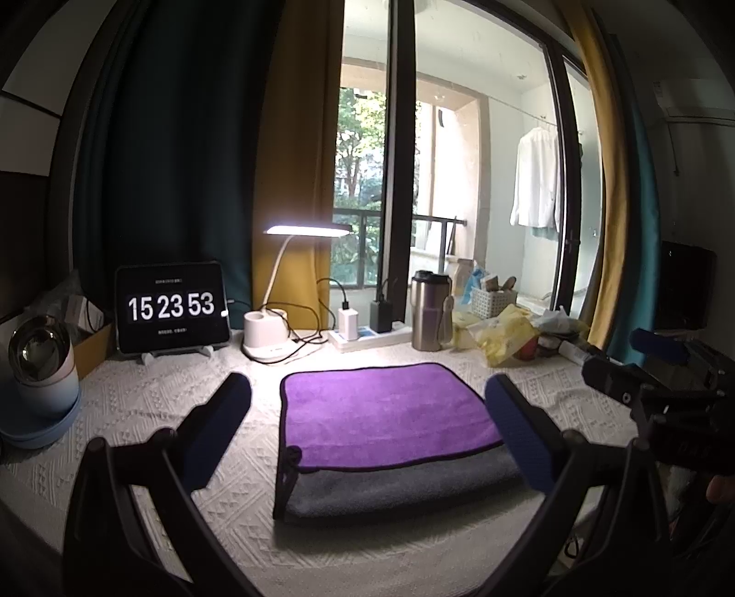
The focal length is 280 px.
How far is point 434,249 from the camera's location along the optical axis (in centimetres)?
263.8

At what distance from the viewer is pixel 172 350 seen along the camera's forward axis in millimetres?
452

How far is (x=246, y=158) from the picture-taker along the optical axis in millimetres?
490

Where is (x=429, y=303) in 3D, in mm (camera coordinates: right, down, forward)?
(131, 14, 562)

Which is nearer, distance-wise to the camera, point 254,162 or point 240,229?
point 254,162

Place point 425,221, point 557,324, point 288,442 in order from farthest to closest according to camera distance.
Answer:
point 425,221
point 557,324
point 288,442

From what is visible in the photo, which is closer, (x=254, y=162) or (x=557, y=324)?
(x=254, y=162)

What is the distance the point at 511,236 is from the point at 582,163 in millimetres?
1039

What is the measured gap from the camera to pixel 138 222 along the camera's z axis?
1.498 feet

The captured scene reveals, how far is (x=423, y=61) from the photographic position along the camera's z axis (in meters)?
1.776

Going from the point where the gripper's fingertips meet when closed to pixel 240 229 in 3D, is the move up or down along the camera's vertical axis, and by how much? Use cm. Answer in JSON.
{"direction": "up", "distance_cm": 17.6}

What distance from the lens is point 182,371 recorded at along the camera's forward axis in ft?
1.336

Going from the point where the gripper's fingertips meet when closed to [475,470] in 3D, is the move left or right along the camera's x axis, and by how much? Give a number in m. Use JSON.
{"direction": "right", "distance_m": 0.115}

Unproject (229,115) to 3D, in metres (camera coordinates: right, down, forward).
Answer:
(-0.277, -0.371, 0.441)

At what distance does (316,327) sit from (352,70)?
851 mm

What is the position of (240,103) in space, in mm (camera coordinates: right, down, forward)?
(-256, -398, 438)

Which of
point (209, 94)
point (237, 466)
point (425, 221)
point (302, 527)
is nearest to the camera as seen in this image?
point (302, 527)

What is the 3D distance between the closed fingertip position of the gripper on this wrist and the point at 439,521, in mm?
197

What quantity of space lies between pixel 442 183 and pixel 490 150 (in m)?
0.714

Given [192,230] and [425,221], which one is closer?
[192,230]

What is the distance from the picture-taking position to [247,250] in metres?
0.566

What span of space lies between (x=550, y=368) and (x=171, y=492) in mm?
620

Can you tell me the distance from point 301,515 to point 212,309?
457 millimetres

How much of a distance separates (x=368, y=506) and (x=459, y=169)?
9.311 ft

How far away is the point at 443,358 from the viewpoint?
0.555 meters

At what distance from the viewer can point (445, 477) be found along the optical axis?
230 mm

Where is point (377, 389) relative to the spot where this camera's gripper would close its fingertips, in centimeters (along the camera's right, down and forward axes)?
(2.0, 11.2, 29.8)
